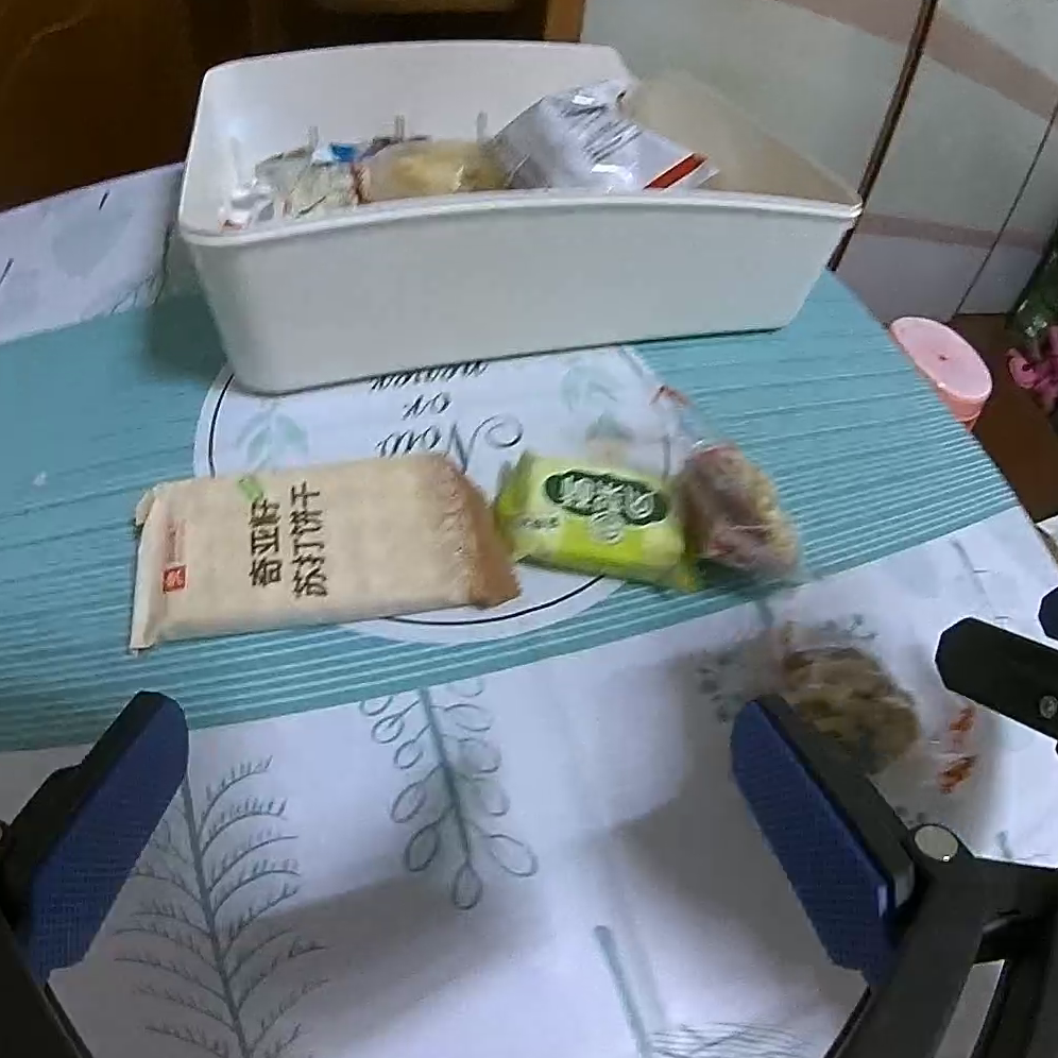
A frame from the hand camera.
If the beige cracker pack were pushed a little toward the right edge of the frame, would it get farther from the centre?
No.

If the robot turns its camera a little to the left, does the beige cracker pack move toward the middle of the view?
Yes.

